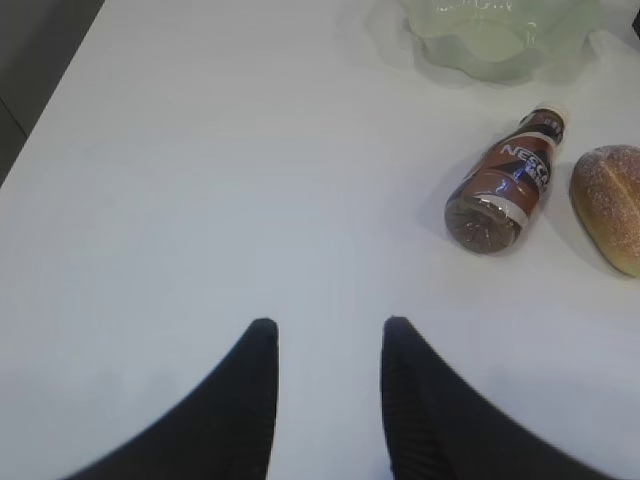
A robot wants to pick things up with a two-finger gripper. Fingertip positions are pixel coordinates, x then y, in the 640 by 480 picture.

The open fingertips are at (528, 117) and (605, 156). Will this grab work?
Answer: No

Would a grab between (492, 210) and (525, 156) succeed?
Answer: No

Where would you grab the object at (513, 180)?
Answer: [[484, 148], [561, 186]]

